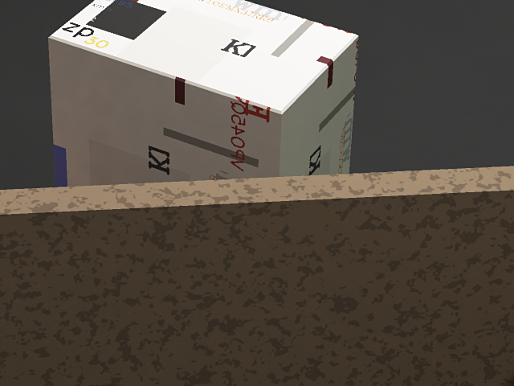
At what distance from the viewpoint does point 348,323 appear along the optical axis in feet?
1.730

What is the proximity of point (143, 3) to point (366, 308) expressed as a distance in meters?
0.189

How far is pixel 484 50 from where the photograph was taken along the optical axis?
97.8 centimetres

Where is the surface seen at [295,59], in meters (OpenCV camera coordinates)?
(0.014, -0.047, 0.637)

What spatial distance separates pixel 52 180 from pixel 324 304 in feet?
1.222

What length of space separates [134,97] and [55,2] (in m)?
0.380

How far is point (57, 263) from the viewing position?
502 mm

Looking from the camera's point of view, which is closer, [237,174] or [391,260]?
[391,260]

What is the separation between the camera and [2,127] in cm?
90.8

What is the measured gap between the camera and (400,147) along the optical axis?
35.55 inches

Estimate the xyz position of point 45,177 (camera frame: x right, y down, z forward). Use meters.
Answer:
(-0.102, -0.008, 0.875)

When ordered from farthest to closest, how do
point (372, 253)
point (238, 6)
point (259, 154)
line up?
point (238, 6)
point (259, 154)
point (372, 253)

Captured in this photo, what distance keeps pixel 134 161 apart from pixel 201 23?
5.5cm

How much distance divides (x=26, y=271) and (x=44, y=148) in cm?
39.7

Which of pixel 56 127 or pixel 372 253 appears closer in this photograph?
pixel 372 253

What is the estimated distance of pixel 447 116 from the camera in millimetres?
926

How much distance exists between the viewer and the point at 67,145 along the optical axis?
0.670m

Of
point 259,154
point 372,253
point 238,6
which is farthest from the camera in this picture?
point 238,6

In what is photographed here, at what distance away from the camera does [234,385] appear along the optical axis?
1.761 feet

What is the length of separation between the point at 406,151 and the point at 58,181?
26.4 cm

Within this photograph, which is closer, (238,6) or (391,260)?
(391,260)

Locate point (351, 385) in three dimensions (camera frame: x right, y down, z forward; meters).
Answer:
(0.028, 0.058, 0.542)

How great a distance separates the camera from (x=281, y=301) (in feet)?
1.704
